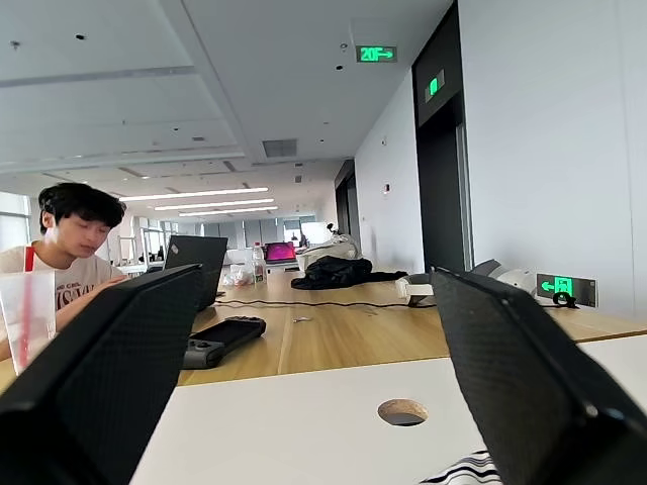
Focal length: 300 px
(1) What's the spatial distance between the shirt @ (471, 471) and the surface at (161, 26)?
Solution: 2810 millimetres.
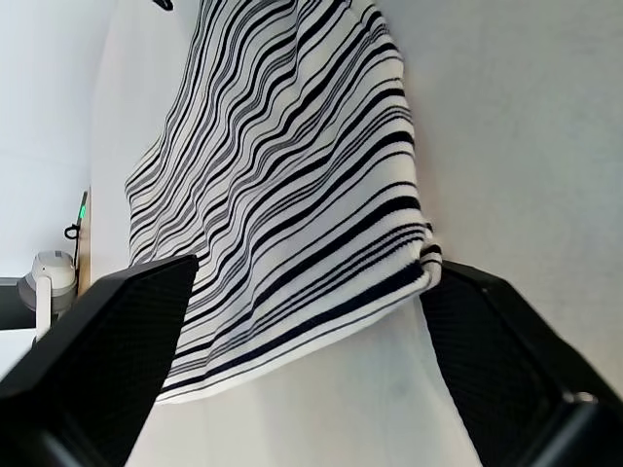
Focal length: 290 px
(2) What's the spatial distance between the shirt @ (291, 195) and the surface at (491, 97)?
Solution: 88 millimetres.
